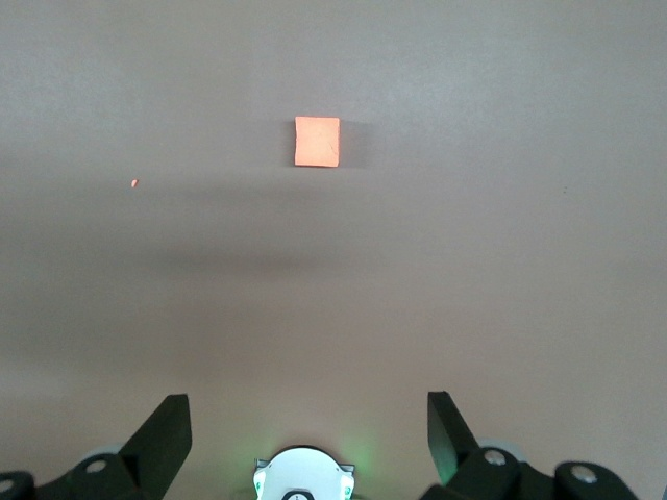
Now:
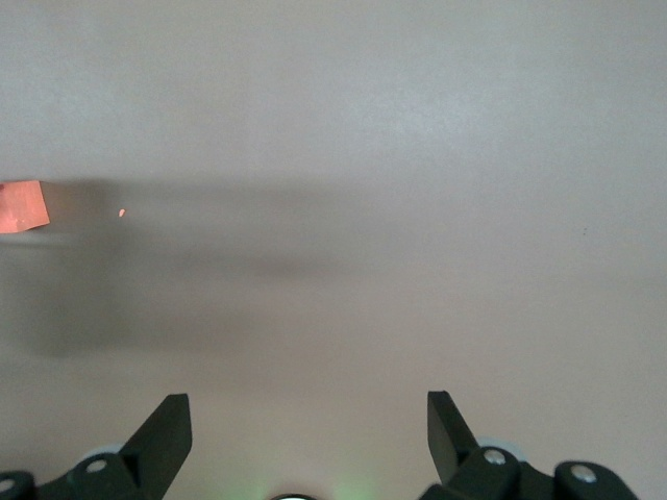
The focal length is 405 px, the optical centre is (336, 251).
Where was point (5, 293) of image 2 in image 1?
[28, 263]
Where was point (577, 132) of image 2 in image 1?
[558, 96]
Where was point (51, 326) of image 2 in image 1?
[71, 293]
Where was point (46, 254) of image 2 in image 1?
[64, 225]
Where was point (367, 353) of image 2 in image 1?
[366, 310]
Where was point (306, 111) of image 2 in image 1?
[304, 82]
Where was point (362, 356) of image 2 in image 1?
[362, 314]
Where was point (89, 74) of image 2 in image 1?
[99, 52]
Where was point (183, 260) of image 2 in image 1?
[193, 227]
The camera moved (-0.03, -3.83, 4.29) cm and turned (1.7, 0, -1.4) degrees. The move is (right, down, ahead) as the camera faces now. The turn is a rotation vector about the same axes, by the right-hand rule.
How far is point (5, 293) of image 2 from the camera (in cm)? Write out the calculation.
In image 1: (28, 263)
Lens distortion: small
With the camera's turn undone = (28, 263) rotated by (-1.7, 0, 1.4) degrees = (27, 267)
Shift in y = 267 − 293 = -26 px
Pixels from centre = 267 − 251 = 16 px
Depth = (focal length × move down − pixels from centre × move ahead) ÷ shift = (405 × (-3.83) − 16 × 4.29) ÷ (-26) = (-1551.15 − 68.64) ÷ (-26) = -1619.79 ÷ (-26) = 62.3 cm
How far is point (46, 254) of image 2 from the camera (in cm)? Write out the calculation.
In image 1: (64, 225)
Lens distortion: small
With the camera's turn undone = (64, 225) rotated by (-1.7, 0, 1.4) degrees = (65, 230)
Shift in y = 230 − 254 = -24 px
Pixels from centre = 230 − 251 = -21 px
Depth = (focal length × move down − pixels from centre × move ahead) ÷ shift = (405 × (-3.83) − (-21) × 4.29) ÷ (-24) = (-1551.15 − (-90.09)) ÷ (-24) = -1461.06 ÷ (-24) = 60.9 cm
